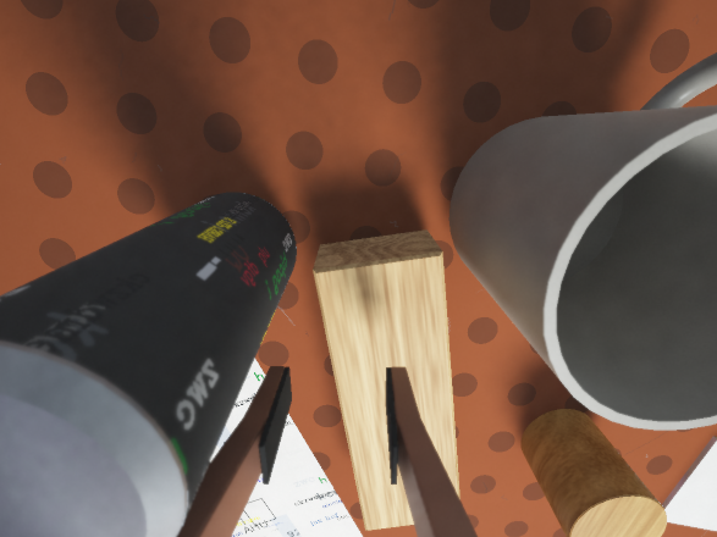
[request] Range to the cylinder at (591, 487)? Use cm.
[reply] 17.5 cm.
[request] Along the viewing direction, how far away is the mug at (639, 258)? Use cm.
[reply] 15.9 cm.
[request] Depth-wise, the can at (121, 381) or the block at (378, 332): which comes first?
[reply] The can.
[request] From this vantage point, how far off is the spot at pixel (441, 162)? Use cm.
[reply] 16.9 cm.
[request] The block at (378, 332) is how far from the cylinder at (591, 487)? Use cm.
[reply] 12.9 cm.
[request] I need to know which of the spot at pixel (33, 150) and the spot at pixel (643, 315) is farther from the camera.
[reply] The spot at pixel (33, 150).
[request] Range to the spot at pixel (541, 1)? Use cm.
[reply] 14.8 cm.
